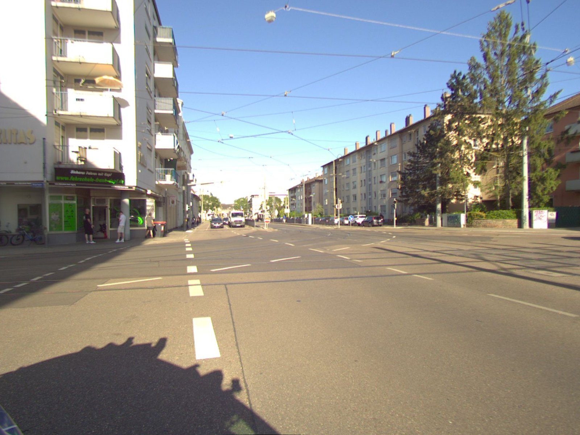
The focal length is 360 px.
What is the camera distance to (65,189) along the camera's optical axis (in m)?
19.5

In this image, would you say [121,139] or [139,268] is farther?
[121,139]

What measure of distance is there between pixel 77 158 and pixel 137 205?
27.2 feet

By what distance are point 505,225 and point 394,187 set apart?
27.9 metres

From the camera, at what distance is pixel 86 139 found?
20424mm

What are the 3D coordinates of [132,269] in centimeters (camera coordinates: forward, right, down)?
(931, -416, 135)

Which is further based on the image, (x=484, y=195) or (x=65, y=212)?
(x=484, y=195)

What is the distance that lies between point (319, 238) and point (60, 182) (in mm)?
14296

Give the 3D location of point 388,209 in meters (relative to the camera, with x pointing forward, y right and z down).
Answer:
(64.25, 16.96, -1.40)

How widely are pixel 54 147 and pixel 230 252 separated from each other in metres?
12.2

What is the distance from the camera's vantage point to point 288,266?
377 inches

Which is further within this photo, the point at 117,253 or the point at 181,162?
the point at 181,162

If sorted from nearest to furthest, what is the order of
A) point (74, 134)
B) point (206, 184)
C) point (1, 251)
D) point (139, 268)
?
point (139, 268) → point (1, 251) → point (74, 134) → point (206, 184)

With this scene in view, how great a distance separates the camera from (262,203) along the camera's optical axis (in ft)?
140

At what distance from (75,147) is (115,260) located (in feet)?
40.2

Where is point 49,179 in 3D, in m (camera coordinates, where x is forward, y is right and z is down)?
(17.80, -12.37, -1.91)

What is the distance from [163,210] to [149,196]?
761cm

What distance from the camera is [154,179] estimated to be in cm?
2865

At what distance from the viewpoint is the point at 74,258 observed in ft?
39.5

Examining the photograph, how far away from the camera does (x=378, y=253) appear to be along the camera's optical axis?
1235 centimetres

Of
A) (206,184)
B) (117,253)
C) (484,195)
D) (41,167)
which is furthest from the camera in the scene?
(484,195)

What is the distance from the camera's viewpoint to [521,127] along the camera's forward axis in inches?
1343

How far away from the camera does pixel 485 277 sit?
7.75 m
